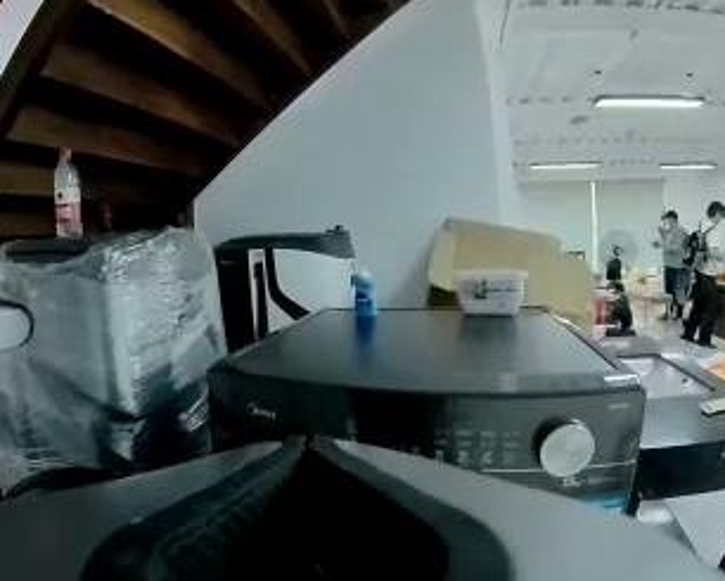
How far does the surface at (467,463) lie from the point of view of this shot? Roughly is fine. -> 41 centimeters
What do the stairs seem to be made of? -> The stairs seem to be made of wood.
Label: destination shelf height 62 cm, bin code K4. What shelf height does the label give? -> The label gives a shelf height of 62 cm.
Distance from camera: which is greater, the panel knob at pixel (567,449) or the surface at (475,148)? -> The surface at (475,148)
Along the optical axis, what's the offset from the surface at (543,269) to the surface at (387,8)? Roughly is fine. -> 38 centimeters
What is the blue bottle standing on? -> On top of the black Midea machine
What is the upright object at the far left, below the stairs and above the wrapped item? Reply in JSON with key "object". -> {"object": "plastic bottle"}
Tell me the distance from the camera to the surface at (95,257). Roughly is fine. -> 61 centimeters
